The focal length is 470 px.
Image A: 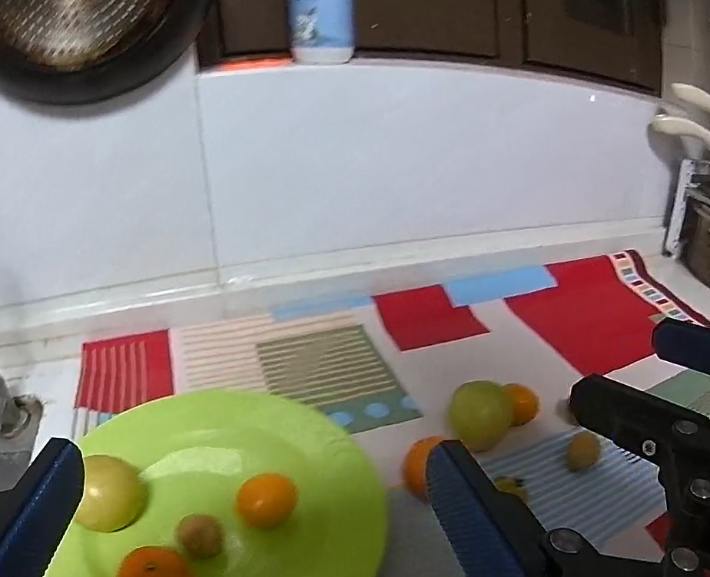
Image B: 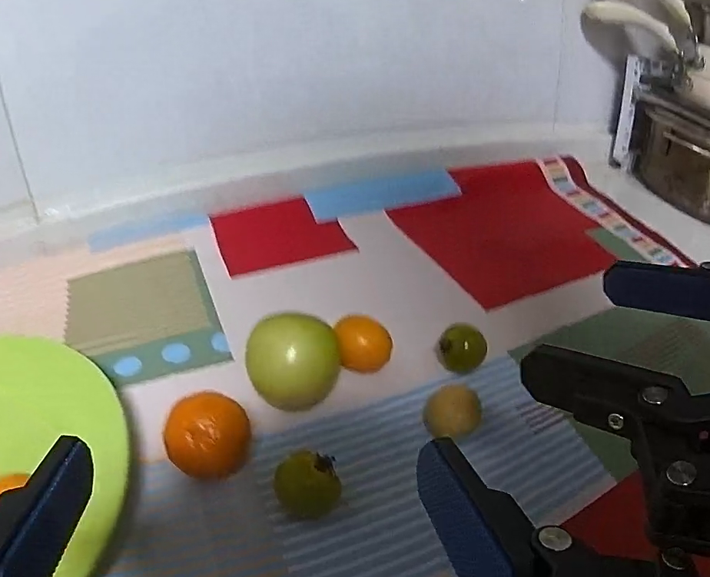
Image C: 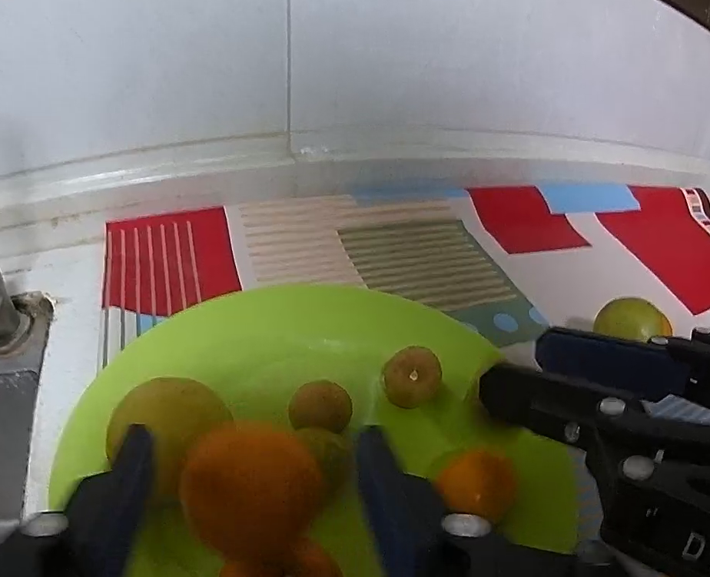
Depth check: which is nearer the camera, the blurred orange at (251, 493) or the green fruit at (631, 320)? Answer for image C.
The blurred orange, by the look of it.
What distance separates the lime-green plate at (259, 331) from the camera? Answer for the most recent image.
Roughly 24.2 cm from the viewpoint.
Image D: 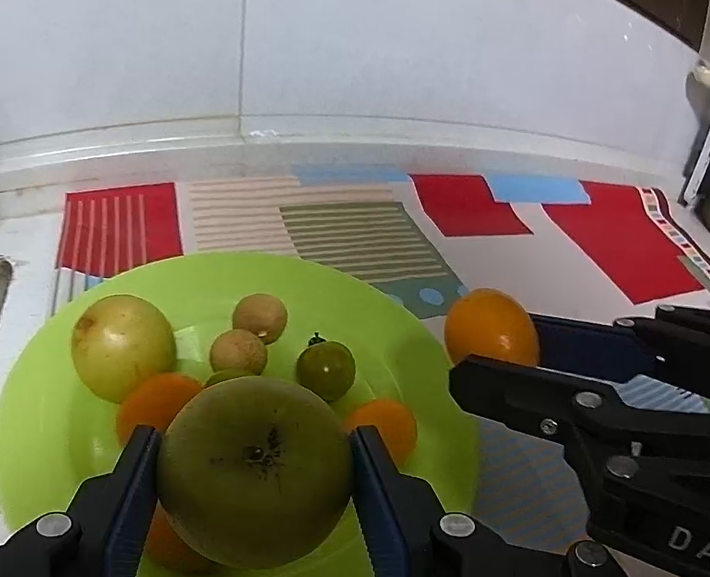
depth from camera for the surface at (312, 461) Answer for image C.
The camera is 10.9 cm from the surface at (312, 461).
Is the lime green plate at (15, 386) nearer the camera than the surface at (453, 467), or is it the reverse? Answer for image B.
The surface at (453, 467) sits closer.
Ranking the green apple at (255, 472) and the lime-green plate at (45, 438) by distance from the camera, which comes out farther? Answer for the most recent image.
The lime-green plate, I'd say.
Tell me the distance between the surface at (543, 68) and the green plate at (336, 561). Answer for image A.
Roughly 62.1 cm in a straight line.
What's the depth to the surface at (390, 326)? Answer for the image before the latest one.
25.3 cm or so.
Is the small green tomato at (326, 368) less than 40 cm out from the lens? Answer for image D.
Yes.
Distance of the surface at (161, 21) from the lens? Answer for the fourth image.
Roughly 28.7 cm from the viewpoint.
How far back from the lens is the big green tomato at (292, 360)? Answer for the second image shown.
22.2 cm.
